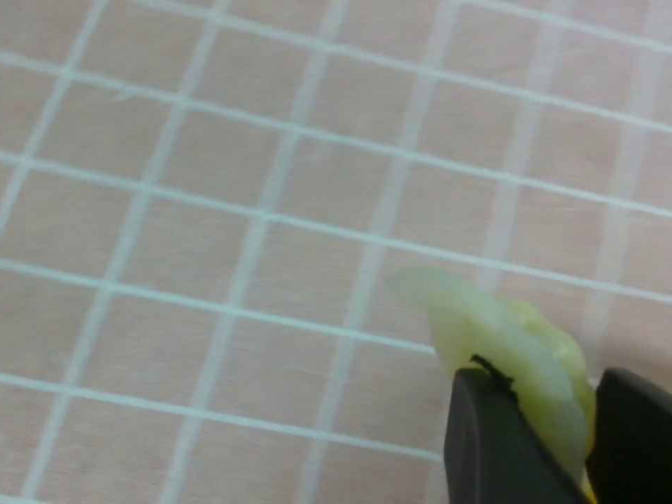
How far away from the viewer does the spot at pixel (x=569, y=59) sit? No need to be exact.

Around 11 in

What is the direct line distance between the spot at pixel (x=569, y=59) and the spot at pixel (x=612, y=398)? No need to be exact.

Around 8 in

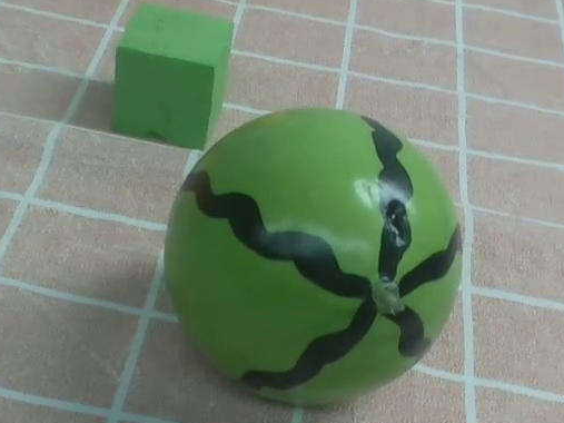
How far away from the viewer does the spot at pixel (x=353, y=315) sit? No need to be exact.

Around 9 in

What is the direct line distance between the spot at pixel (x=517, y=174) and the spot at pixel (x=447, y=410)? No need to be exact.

Around 5 in

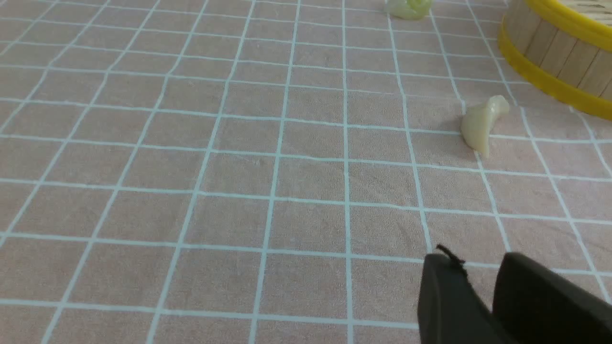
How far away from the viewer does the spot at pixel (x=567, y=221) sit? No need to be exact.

Around 11 in

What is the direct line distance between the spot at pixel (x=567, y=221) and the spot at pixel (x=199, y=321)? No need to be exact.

Around 9 in

